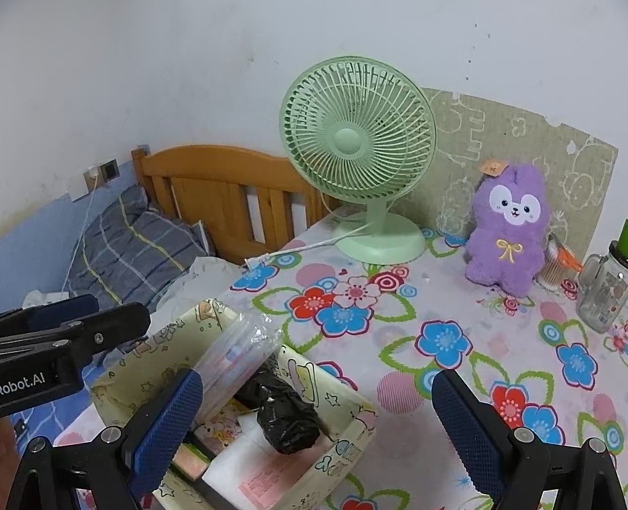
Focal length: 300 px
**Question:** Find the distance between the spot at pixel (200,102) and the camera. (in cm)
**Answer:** 78 centimetres

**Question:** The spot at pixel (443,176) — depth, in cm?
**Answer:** 53 centimetres

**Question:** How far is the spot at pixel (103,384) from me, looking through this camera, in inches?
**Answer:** 8 inches

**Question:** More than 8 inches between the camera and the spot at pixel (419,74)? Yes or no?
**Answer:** yes

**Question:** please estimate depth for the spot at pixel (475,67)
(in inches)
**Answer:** 15 inches

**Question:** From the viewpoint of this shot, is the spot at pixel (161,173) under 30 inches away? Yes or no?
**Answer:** no

